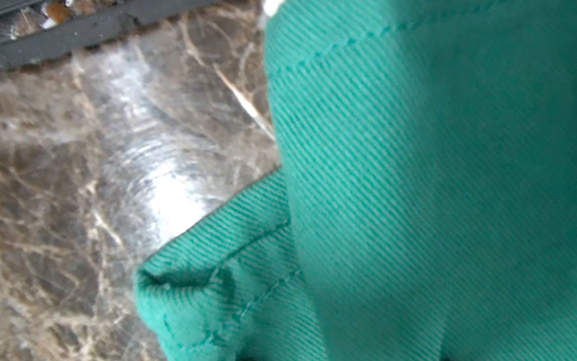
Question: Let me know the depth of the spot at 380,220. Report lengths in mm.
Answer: Maybe 79 mm.

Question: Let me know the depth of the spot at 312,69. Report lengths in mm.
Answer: Maybe 80 mm.

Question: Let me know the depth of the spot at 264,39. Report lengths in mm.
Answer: Maybe 87 mm.

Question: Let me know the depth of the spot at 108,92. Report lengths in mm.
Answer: Maybe 94 mm.

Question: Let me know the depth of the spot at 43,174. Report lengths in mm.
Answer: Maybe 99 mm.

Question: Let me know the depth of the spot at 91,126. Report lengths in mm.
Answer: Maybe 96 mm.

